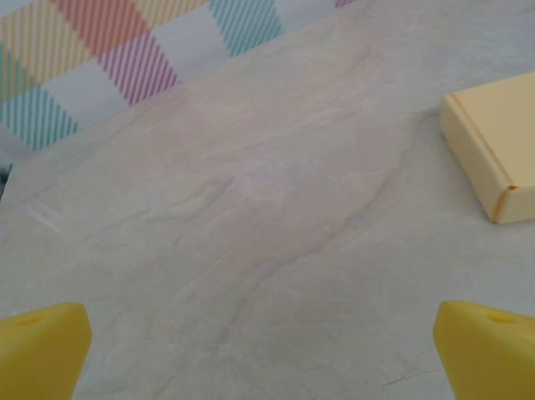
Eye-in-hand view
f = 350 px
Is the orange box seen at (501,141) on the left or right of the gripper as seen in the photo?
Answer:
Right
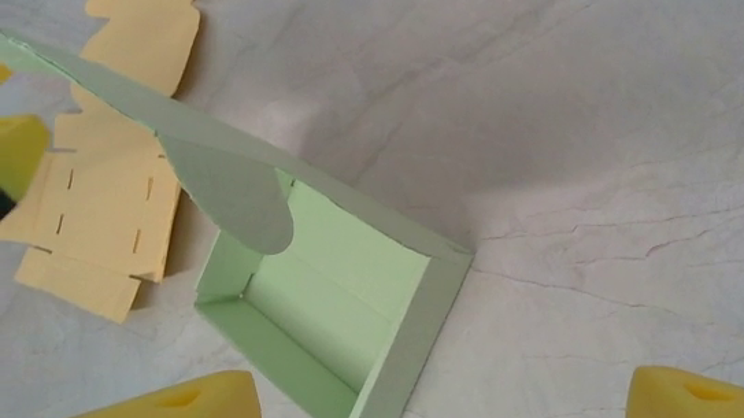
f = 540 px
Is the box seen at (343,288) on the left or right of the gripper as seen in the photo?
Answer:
Left
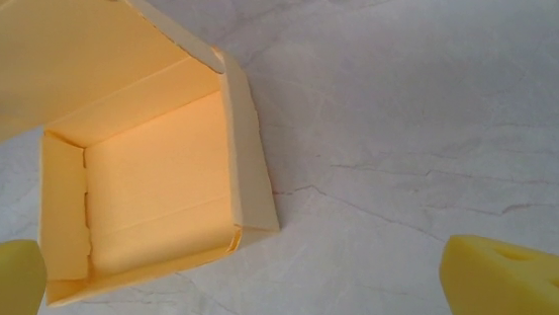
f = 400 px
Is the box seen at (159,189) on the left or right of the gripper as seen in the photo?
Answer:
Left
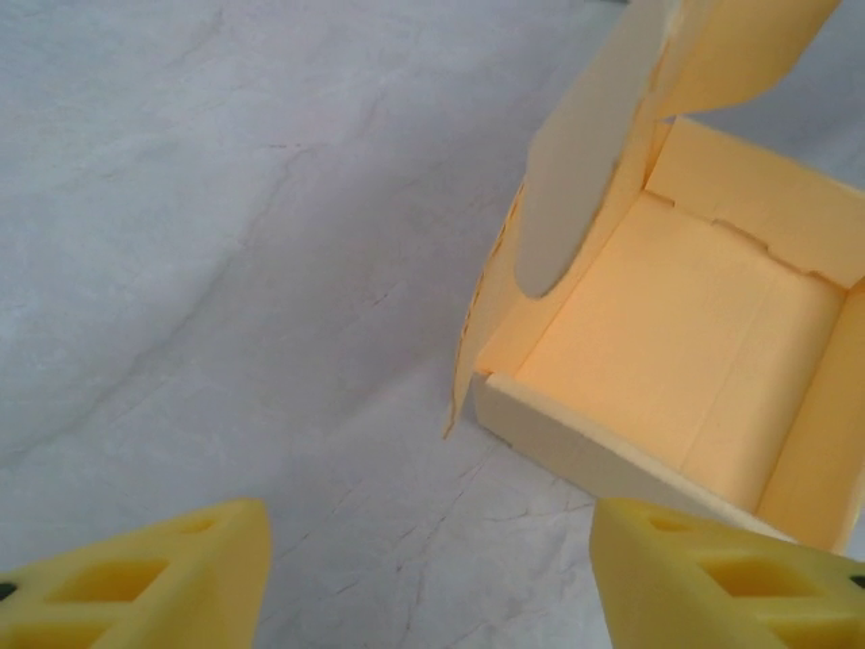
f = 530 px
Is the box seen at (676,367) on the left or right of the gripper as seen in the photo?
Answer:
Right
